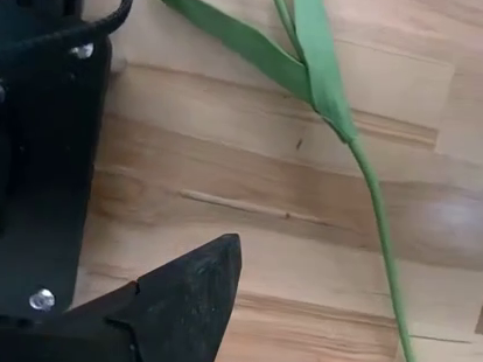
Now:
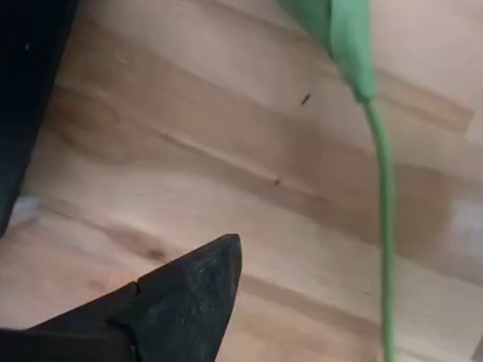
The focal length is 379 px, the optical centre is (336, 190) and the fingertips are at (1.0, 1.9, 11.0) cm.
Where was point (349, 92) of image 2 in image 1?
[334, 134]
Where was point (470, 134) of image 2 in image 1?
[439, 148]
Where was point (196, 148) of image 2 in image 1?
[214, 201]
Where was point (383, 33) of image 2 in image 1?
[351, 79]
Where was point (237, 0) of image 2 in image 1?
[225, 73]
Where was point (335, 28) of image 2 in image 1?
[315, 89]
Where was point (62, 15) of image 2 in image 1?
[93, 119]
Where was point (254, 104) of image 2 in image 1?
[257, 155]
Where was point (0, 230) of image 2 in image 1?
[68, 301]
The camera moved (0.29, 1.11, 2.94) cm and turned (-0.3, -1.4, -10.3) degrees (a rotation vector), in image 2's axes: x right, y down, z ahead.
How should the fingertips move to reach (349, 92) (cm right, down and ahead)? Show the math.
Match in image 1: (334, 134)
Lens distortion: small
Without the rotation = (334, 134) rotated by (0.3, 1.4, 10.3) degrees = (353, 133)
Disparity in y = 133 − 92 = 41 px
Pixels from centre = 133 − 190 = -57 px
Depth = (focal length × move down − pixels from centre × move ahead) / disparity = (379 × 1.11 − (-57) × 2.94) / 41 = (420.69 − (-167.58)) / 41 = 588.27 / 41 = 14.3 cm
Right of the camera = (x − centre x) × depth / focal length = (349 − 336) × 14.3 / 379 = 0.5 cm
Down from the camera = (y − centre y) × depth / focal length = (92 − 190) × 14.3 / 379 = -3.7 cm
Offset = (right, down, depth) − fingertips = (0.5, -3.7, 14.3) − (1.0, 1.9, 11.0) = (-0.5, -5.6, 3.3) cm
Between the fingers? no
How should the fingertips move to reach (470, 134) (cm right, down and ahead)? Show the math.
Match in image 1: (439, 148)
Lens distortion: small
Without the rotation = (439, 148) rotated by (0.3, 1.4, 10.3) degrees = (455, 166)
Disparity in y = 166 − 134 = 32 px
Pixels from centre = 166 − 190 = -24 px
Depth = (focal length × move down − pixels from centre × move ahead) / disparity = (379 × 1.11 − (-24) × 2.94) / 32 = (420.69 − (-70.56)) / 32 = 491.25 / 32 = 15.4 cm
Right of the camera = (x − centre x) × depth / focal length = (470 − 336) × 15.4 / 379 = 5.4 cm
Down from the camera = (y − centre y) × depth / focal length = (134 − 190) × 15.4 / 379 = -2.3 cm
Offset = (right, down, depth) − fingertips = (5.4, -2.3, 15.4) − (1.0, 1.9, 11.0) = (4.4, -4.2, 4.4) cm
Between the fingers? no
